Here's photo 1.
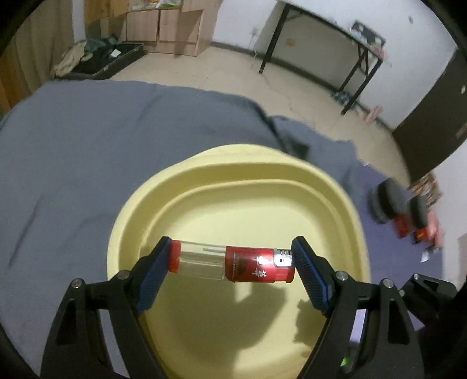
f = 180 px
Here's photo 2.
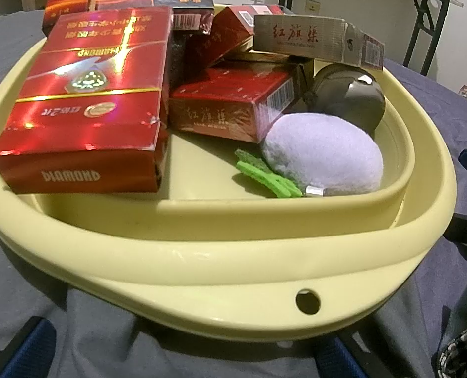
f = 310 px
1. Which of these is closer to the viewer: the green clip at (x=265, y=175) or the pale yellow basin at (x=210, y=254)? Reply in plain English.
It looks like the pale yellow basin is nearer.
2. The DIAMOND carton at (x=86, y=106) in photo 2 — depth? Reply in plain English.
About 9.3 centimeters.
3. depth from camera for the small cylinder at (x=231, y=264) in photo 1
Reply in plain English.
Approximately 10.0 centimeters.
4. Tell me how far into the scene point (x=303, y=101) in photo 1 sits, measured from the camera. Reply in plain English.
Point (x=303, y=101) in photo 1 sits about 116.8 centimeters away.
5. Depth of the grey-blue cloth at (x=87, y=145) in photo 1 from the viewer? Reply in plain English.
16.4 centimeters or so.
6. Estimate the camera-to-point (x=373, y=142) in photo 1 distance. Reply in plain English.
It's about 124.5 centimeters away.
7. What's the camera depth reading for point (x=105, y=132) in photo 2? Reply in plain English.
Maybe 8.8 centimeters.
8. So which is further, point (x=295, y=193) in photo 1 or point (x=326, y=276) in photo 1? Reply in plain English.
That would be point (x=295, y=193) in photo 1.
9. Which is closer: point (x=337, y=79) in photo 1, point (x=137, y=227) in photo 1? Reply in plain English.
It's point (x=137, y=227) in photo 1.
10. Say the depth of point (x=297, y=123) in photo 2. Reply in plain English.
It's 14.7 centimeters away.
